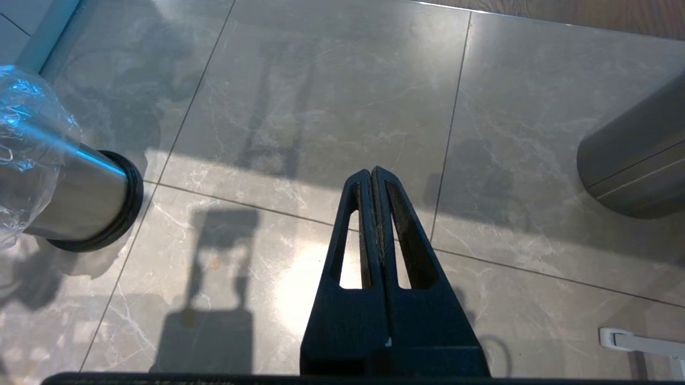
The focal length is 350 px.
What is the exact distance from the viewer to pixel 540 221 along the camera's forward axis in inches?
26.14

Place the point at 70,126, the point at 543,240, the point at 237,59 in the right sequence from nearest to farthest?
the point at 70,126, the point at 543,240, the point at 237,59

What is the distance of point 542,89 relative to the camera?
747 mm

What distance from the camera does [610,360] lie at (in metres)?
0.59

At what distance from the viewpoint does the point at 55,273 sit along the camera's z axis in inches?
27.29

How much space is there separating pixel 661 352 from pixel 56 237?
1.00 metres

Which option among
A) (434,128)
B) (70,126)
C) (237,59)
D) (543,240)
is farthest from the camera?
(237,59)

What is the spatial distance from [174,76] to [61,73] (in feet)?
0.94

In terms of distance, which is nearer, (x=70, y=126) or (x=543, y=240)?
(x=70, y=126)

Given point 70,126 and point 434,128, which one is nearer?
point 70,126

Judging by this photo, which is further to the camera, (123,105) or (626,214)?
(123,105)

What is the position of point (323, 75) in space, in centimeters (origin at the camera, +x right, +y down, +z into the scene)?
(-4.9, -28.5, 78.9)

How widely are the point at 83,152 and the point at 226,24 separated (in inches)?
17.83

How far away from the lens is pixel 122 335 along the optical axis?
65.3 centimetres

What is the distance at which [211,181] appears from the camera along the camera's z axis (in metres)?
0.73

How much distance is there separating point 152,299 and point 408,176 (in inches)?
22.18

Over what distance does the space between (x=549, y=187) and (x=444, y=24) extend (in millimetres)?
451

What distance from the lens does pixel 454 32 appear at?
0.80m

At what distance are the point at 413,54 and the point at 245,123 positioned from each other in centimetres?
41.9

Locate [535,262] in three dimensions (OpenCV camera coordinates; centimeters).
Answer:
(36.1, 12.2, 64.3)

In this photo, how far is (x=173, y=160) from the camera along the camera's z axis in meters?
0.75

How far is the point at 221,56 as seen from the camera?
0.82 m

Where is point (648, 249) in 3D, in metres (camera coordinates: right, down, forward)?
(0.577, 0.096, 0.644)
